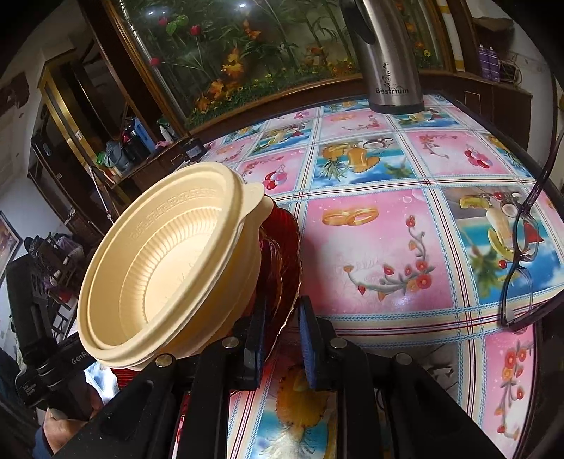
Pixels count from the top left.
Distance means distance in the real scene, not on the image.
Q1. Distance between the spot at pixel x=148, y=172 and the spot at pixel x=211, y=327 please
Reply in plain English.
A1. Straight-line distance, the spot at pixel x=148, y=172 to the spot at pixel x=211, y=327: 174.6 centimetres.

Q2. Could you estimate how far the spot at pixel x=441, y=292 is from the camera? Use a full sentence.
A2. The spot at pixel x=441, y=292 has a depth from the camera of 11.7 centimetres.

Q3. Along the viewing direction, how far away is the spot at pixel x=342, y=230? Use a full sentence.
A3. The distance between the lens and the spot at pixel x=342, y=230 is 19.1 centimetres.

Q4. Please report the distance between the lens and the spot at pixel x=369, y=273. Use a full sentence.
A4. The spot at pixel x=369, y=273 is at a depth of 15.2 centimetres.

